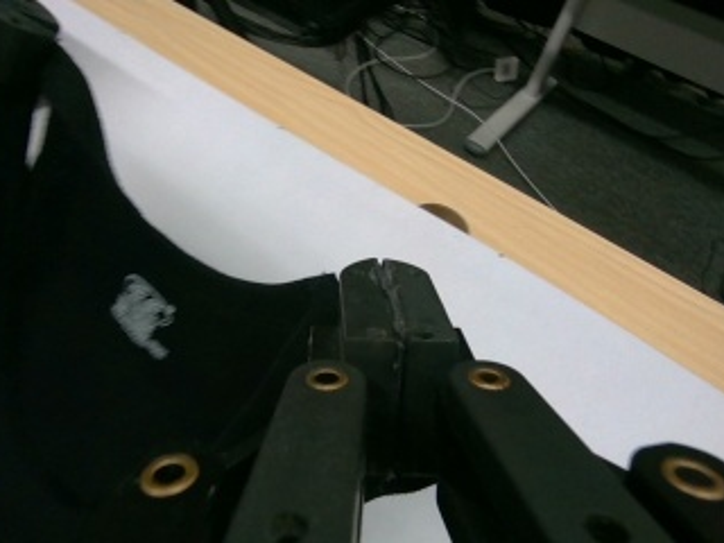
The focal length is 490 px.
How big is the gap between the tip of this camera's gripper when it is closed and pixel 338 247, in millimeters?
220

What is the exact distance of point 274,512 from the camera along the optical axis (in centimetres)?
4.8

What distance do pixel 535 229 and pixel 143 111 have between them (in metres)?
0.327

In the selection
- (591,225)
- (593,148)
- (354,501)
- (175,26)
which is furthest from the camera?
(593,148)

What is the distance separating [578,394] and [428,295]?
9.28 inches

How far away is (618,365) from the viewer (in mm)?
308

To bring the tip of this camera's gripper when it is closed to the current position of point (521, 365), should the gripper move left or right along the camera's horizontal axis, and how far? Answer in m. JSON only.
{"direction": "right", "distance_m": 0.091}

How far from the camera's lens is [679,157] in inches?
60.80

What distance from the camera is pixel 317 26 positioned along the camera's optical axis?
1.572m

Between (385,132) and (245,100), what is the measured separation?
0.429ft

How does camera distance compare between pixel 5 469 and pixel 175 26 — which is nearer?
pixel 5 469

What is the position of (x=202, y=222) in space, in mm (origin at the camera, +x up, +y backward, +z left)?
(33, -327, 108)

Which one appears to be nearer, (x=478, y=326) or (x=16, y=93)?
(x=16, y=93)

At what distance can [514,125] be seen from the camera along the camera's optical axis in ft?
4.924

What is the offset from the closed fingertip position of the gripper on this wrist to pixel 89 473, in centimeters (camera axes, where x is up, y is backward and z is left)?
(-8.5, -10.3, 12.7)

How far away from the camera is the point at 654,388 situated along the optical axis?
0.303 metres

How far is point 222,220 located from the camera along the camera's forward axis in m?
0.331

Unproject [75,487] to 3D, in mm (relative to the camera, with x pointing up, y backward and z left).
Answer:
(-98, -215, 129)

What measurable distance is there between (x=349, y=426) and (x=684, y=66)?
1619 millimetres

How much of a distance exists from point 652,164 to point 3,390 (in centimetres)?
169.3

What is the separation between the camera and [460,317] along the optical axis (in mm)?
311

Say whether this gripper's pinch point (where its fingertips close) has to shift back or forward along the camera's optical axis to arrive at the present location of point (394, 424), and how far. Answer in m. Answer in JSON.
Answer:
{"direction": "back", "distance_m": 0.030}

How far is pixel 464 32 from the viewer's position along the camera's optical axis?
5.792ft

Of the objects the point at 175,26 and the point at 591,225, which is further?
the point at 591,225

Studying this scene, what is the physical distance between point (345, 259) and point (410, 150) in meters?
0.156

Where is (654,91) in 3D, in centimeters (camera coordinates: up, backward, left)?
(61.5, -171.7, -99.9)

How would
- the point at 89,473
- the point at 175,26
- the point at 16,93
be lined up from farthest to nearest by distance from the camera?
the point at 175,26 → the point at 89,473 → the point at 16,93
